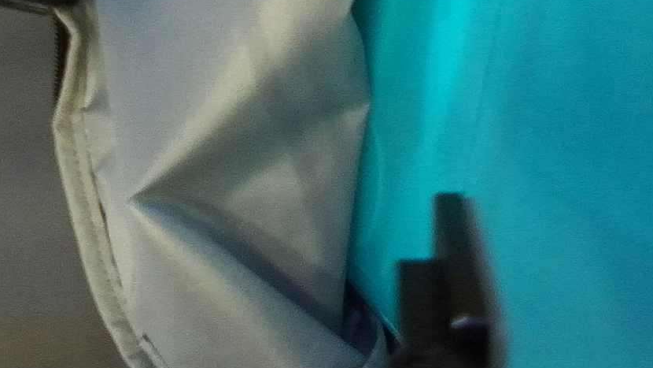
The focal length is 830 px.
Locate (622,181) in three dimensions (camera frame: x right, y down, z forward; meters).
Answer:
(0.067, -0.001, 0.185)

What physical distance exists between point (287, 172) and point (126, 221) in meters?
0.06

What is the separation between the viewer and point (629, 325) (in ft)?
0.62

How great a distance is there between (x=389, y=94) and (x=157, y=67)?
2.96 inches

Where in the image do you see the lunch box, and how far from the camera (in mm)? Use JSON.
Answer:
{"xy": [631, 41], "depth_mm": 179}

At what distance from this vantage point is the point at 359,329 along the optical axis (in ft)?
0.95

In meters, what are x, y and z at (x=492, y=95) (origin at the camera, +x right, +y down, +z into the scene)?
(0.045, -0.024, 0.224)

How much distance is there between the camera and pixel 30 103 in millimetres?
758

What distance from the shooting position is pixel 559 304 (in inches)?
8.26

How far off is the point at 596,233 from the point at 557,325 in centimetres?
3.0

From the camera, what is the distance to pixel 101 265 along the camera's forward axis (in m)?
0.31

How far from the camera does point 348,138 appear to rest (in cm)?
27.2

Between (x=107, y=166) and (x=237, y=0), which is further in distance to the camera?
(x=107, y=166)

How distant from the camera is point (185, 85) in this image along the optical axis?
26.0 cm

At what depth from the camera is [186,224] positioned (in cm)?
26.2

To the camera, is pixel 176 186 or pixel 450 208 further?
pixel 176 186
